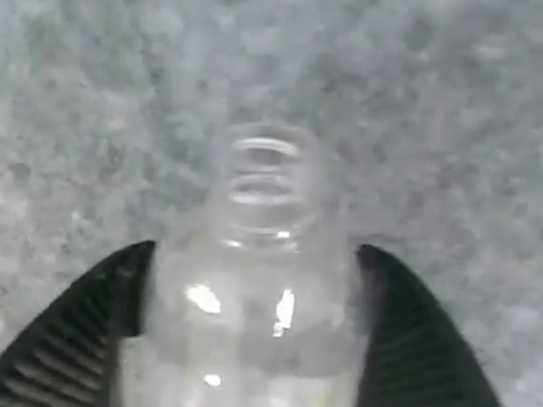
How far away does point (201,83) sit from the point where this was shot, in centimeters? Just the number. 12.0
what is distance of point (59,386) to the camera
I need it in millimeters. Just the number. 93
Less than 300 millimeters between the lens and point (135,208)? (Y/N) Y
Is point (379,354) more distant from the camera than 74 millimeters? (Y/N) Y
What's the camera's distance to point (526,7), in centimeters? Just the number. 10.9
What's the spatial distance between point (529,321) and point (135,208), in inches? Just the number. 3.8
